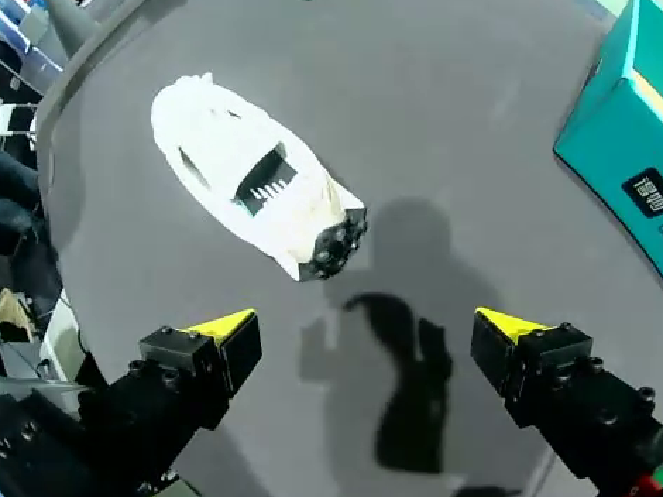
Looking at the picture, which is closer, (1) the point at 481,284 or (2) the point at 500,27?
(1) the point at 481,284

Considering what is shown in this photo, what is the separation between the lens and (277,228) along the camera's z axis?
195mm

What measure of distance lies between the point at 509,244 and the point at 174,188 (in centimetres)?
37.6

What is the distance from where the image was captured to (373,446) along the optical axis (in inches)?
9.74

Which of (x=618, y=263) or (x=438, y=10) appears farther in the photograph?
(x=438, y=10)

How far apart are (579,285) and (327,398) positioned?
0.28 metres

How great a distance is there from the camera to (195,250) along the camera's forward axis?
307mm

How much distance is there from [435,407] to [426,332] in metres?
0.08

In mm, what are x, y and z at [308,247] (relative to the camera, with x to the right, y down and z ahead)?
(-15, 0, 199)

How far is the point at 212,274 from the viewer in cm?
29.9

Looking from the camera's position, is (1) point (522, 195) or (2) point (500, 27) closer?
(1) point (522, 195)

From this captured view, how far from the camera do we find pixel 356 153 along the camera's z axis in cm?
28.9

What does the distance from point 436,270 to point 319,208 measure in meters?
0.13

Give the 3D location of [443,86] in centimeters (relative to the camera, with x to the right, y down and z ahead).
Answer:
(12.3, -17.9, 28.1)

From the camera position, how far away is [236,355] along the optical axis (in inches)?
4.07

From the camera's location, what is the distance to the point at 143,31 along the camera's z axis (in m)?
0.41

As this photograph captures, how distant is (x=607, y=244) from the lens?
22.4 cm
